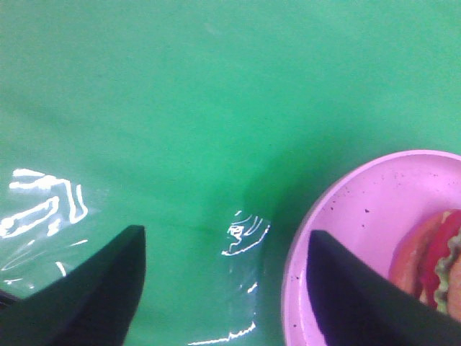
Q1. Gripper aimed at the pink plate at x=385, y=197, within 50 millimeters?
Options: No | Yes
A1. No

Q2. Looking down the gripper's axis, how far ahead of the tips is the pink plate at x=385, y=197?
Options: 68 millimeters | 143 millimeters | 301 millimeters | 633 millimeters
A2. 143 millimeters

